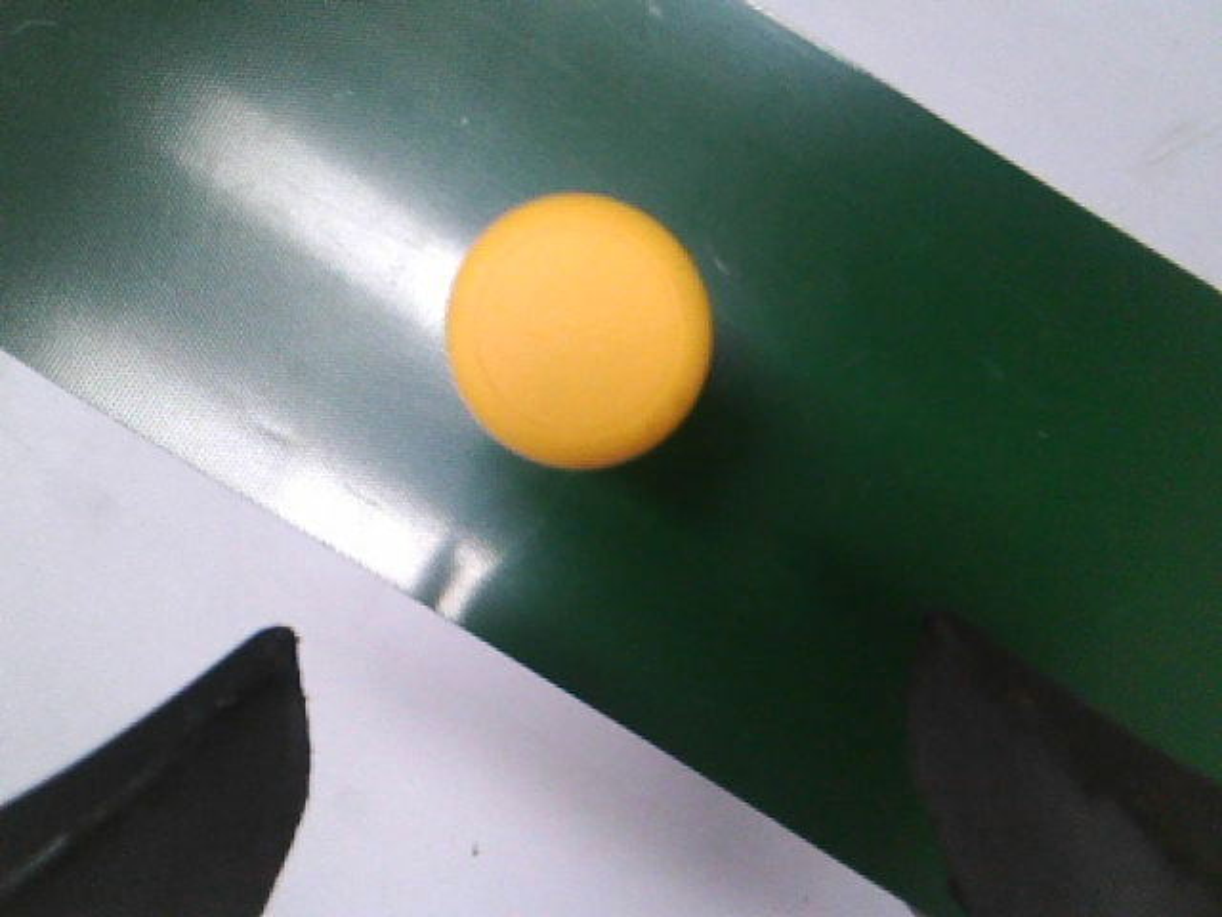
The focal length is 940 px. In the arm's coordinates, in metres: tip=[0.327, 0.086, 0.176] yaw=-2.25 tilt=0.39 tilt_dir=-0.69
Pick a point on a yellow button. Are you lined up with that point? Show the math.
Yellow button: at (579, 325)
Going straight down, the gripper lands at: (623, 596)
Error right in the image ~ -0.003 m
Error up in the image ~ 0.039 m
Image right, in the arm's axes = (cos(yaw), sin(yaw)) = (cos(-2.25), sin(-2.25)) = (-0.628, -0.778)
Image up, in the arm's axes = (-sin(yaw), cos(yaw)) = (0.778, -0.628)
Move = error right * image right + error up * image up = -0.003 * (-0.628, -0.778) + 0.039 * (0.778, -0.628) = (0.032, -0.022) m
New position = tip + move = (0.327, 0.086) + (0.032, -0.022) = (0.359, 0.064) m
Distance to move = sqrt(0.032**2 + (-0.022)**2) = 0.039 m
Lined up (within 0.02 m)? 0.039 >= 0.02, so no
